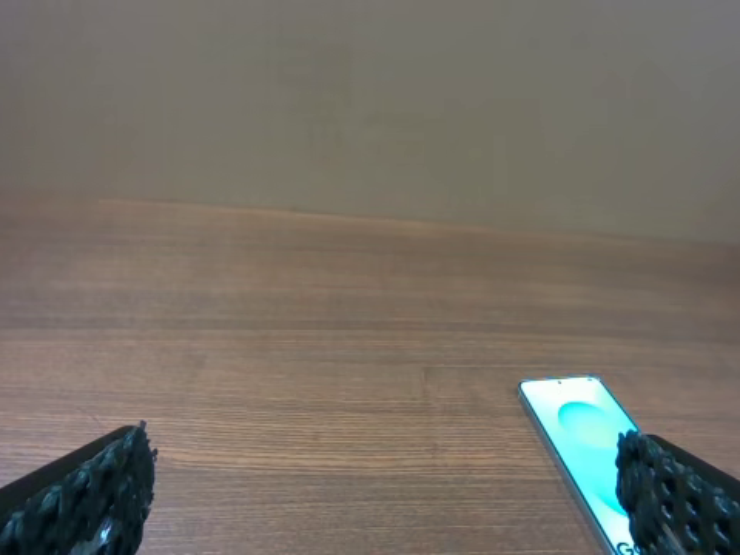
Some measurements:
> Work out how far point column 595, row 71 is from the camera's viewpoint.
The z-distance from the camera to point column 595, row 71 is 54.5 cm.
> What's the depth of point column 171, row 296 in this frame?
From the lens, point column 171, row 296 is about 43.8 cm away.
> What is the range offset of point column 535, row 211 behind point column 578, row 427?
The additional distance from the camera to point column 535, row 211, beyond point column 578, row 427, is 30.1 cm.
> How far away does point column 153, row 338 sit from the point where this was shot?
Along the camera's viewing axis, point column 153, row 338 is 38.5 cm out.
> What is the distance between point column 654, row 339 and point column 535, row 211, measured point to point?
Point column 535, row 211 lies at a distance from point column 654, row 339 of about 23.9 cm.
> Estimate the real-world distance between point column 171, row 296 and point column 578, row 427.
From point column 171, row 296 to point column 578, row 427 it is 34.0 cm.
